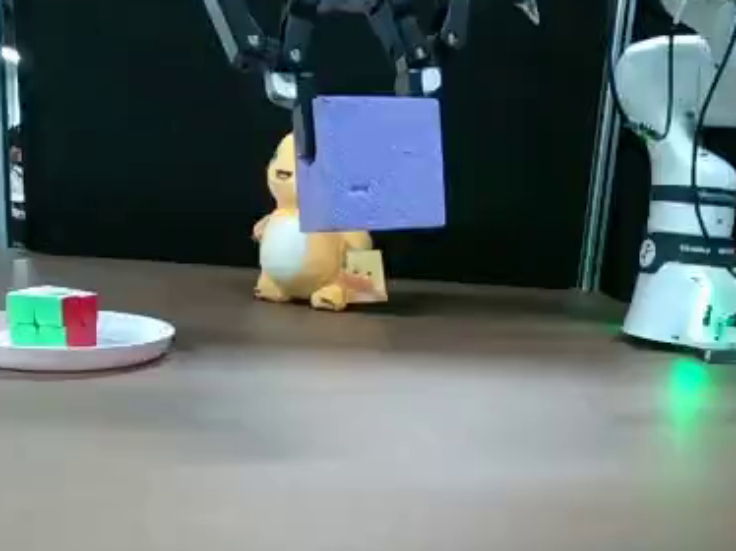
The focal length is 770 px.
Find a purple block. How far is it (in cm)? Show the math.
Pixel: (376, 174)
Opposite edges: (300, 164), (441, 164)
Size in the image = 441 - 300 = 141 px
True size ≈ 6.8 cm
Distance = focal length * true size / size in the image = 770 * 6.8 / 141 = 37.1 cm
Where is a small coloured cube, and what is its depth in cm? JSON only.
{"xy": [52, 317], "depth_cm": 62.1}
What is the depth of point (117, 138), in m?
1.370
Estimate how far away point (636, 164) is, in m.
1.543
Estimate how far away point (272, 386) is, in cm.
62.1
